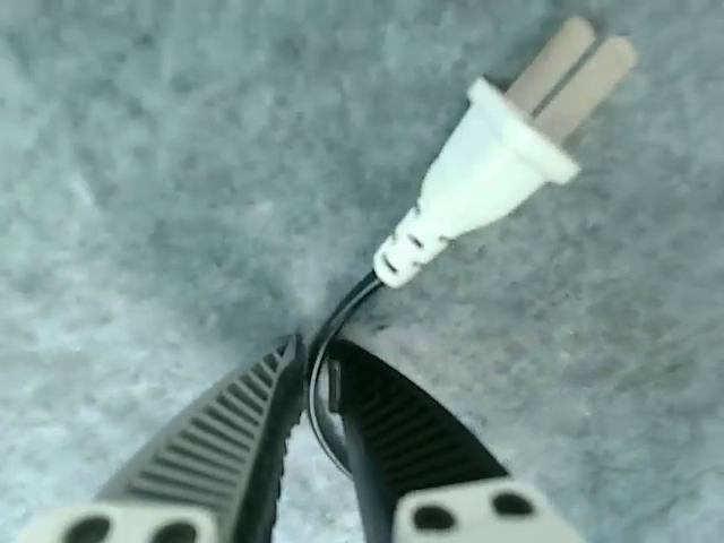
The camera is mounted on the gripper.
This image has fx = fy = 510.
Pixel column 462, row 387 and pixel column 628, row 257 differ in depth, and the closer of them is pixel column 628, row 257.
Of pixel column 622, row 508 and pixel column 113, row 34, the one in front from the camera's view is pixel column 113, row 34.
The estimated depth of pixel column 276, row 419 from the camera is 4 inches.
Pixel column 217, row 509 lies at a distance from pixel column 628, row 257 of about 4 inches.
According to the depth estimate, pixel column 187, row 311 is 5 inches from the camera.
